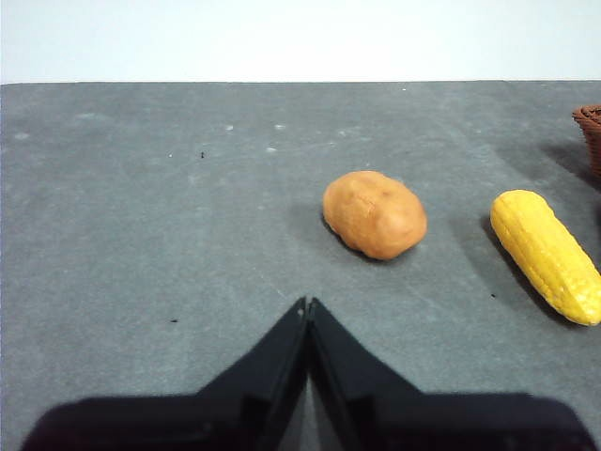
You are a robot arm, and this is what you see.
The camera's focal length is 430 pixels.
Input: Pick the item nearer the photo's left edge: the potato at pixel (375, 214) or the corn cob at pixel (547, 255)?
Output: The potato.
Input: To crop this photo so the corn cob at pixel (547, 255) is cut out but the potato at pixel (375, 214) stays in, which side should be trimmed: right or left?
Output: Right.
